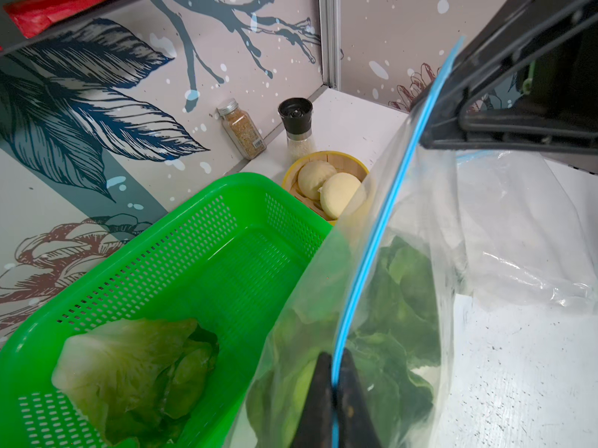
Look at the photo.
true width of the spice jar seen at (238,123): 57 millimeters
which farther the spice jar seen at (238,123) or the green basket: the spice jar
